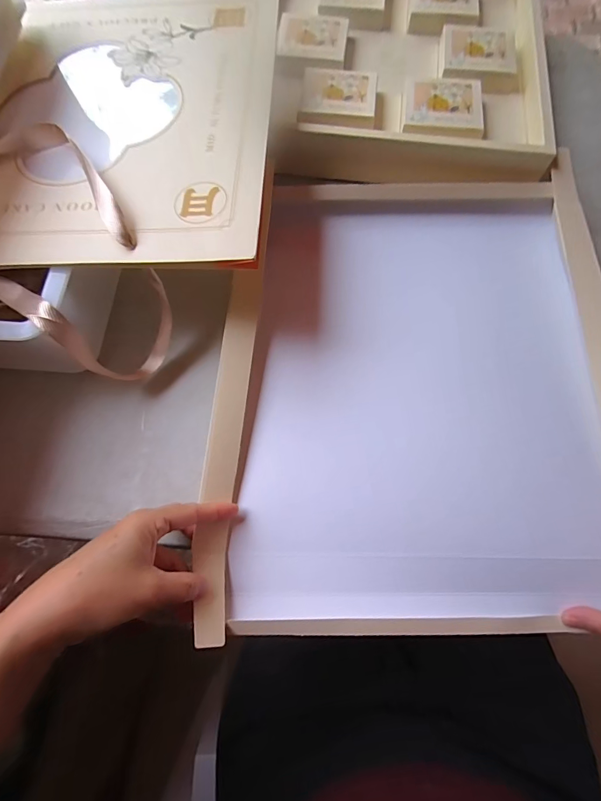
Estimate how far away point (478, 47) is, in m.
0.45
